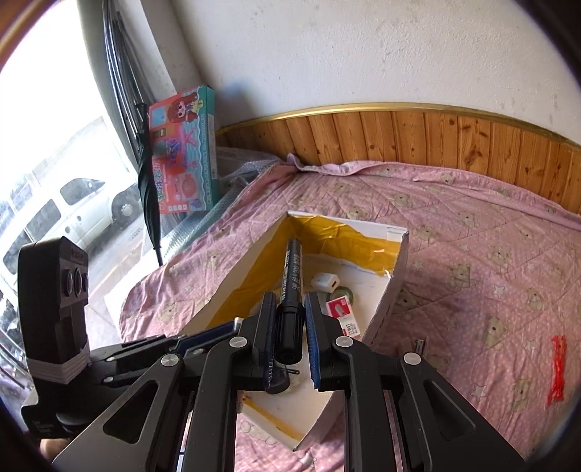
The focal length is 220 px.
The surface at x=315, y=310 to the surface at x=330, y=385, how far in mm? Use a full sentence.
Taking depth into account, the surface at x=315, y=310 and the surface at x=330, y=385 are 41 millimeters apart.

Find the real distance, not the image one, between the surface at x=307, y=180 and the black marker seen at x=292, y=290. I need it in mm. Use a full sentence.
Taking depth into account, the surface at x=307, y=180 and the black marker seen at x=292, y=290 are 629 millimeters apart.

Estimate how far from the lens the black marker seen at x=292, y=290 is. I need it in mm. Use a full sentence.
The black marker seen at x=292, y=290 appears at a camera distance of 133 millimeters.

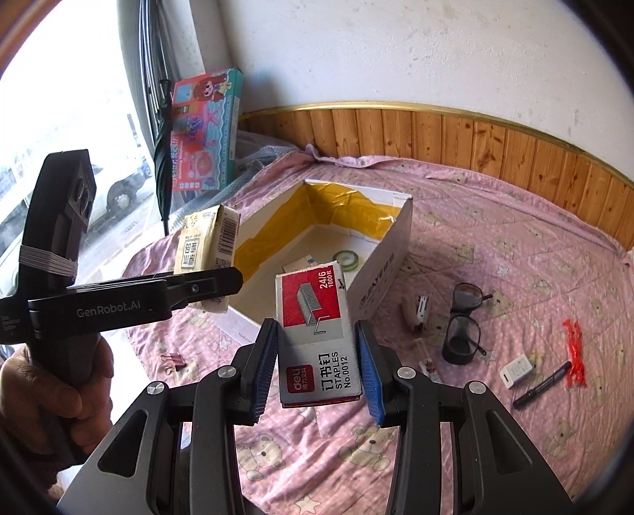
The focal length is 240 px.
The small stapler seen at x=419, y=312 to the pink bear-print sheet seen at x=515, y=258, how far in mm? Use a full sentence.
Taking depth into account, the small stapler seen at x=419, y=312 and the pink bear-print sheet seen at x=515, y=258 are 277 millimeters apart.

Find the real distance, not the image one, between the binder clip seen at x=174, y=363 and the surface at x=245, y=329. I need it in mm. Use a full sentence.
Taking depth into account, the binder clip seen at x=174, y=363 and the surface at x=245, y=329 are 186 millimeters apart.

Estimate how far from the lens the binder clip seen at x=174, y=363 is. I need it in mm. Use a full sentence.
The binder clip seen at x=174, y=363 appears at a camera distance of 329 millimeters.

